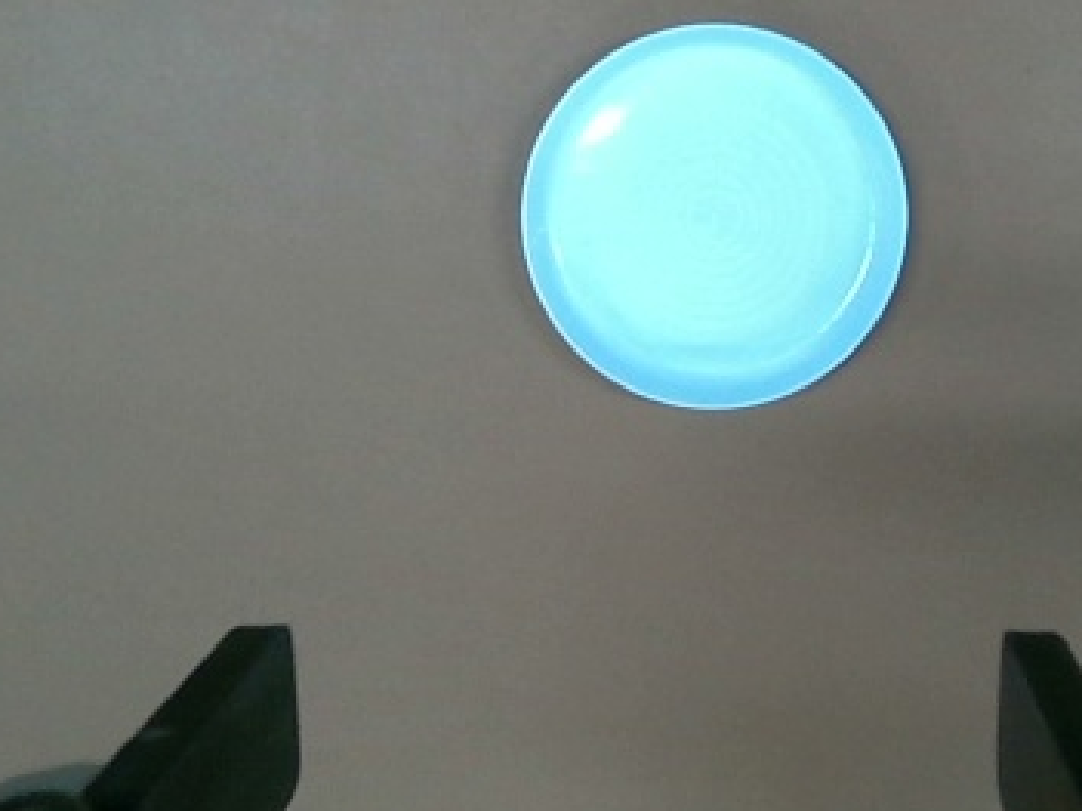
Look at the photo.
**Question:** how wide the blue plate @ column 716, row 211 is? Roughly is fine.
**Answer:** About 19 cm.

